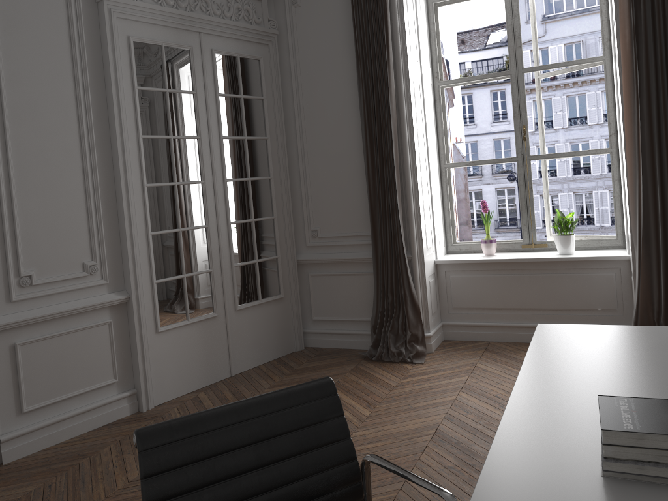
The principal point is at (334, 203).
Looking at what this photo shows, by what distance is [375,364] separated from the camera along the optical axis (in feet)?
14.5

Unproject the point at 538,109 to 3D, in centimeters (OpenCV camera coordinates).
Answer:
(187, -86, 526)

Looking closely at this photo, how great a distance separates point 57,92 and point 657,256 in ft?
13.0

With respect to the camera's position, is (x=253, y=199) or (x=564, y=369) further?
(x=253, y=199)

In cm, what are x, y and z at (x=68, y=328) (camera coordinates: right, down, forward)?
(-164, 77, 356)

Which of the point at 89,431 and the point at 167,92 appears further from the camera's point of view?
the point at 167,92

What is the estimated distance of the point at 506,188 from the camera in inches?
304

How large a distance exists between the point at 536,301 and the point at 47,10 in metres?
4.05

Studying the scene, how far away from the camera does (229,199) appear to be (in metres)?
4.50

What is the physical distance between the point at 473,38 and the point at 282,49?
12.1 ft

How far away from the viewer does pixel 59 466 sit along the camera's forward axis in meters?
3.14

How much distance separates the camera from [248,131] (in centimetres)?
467

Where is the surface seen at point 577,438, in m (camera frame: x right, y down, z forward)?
(0.57, 0.55, 1.36)

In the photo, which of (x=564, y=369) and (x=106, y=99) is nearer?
(x=564, y=369)

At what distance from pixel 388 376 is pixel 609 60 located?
300 centimetres

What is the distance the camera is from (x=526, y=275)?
182 inches

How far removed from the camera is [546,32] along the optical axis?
743cm

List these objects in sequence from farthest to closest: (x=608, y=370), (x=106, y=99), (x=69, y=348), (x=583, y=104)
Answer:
(x=583, y=104) → (x=106, y=99) → (x=69, y=348) → (x=608, y=370)

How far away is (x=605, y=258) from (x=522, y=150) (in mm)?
1119

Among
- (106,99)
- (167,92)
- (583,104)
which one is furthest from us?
(583,104)

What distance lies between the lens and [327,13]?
483 cm

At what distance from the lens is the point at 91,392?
3648mm

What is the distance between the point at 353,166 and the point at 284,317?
4.61 feet
